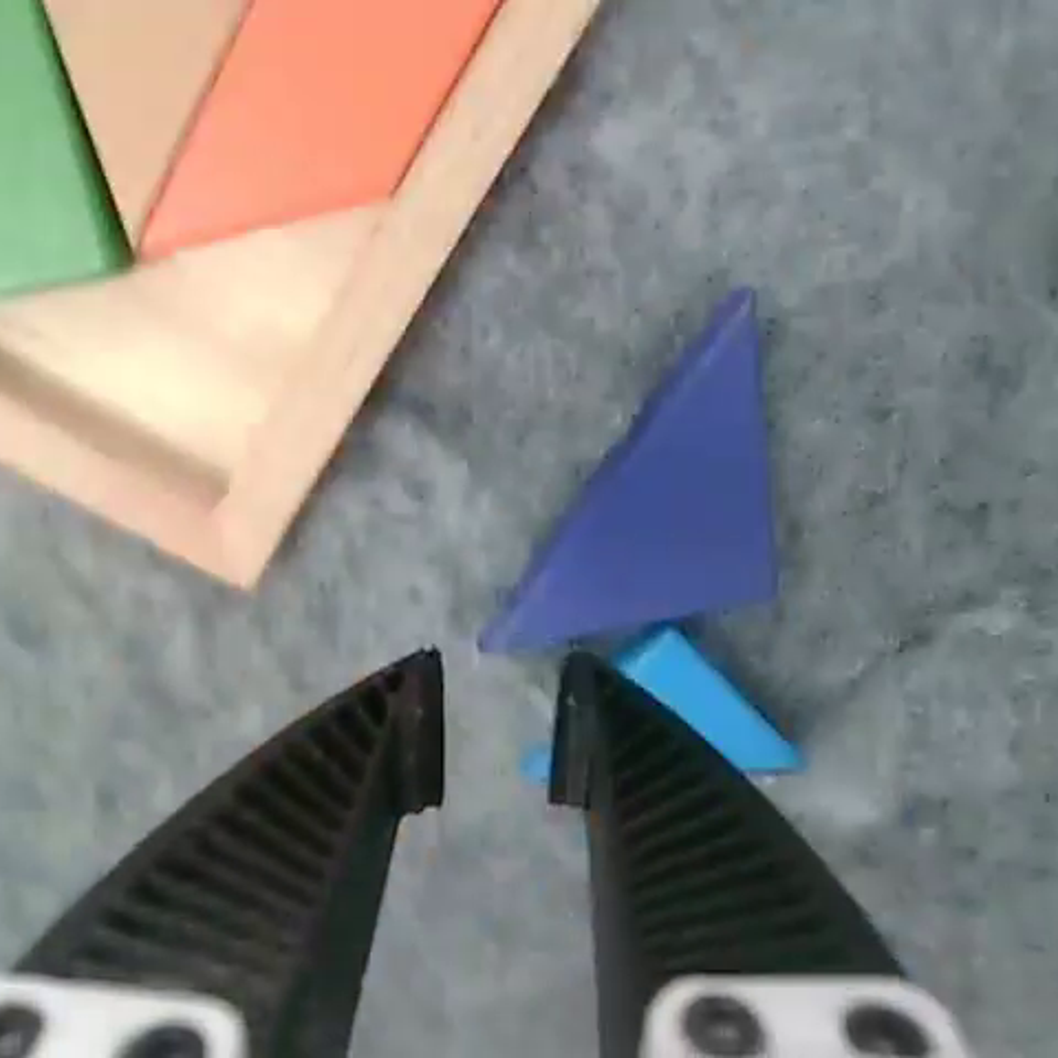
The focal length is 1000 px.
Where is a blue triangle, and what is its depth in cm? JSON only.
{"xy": [657, 499], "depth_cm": 14.7}
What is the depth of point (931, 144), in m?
0.135
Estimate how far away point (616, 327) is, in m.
0.144
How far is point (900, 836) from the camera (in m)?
0.178
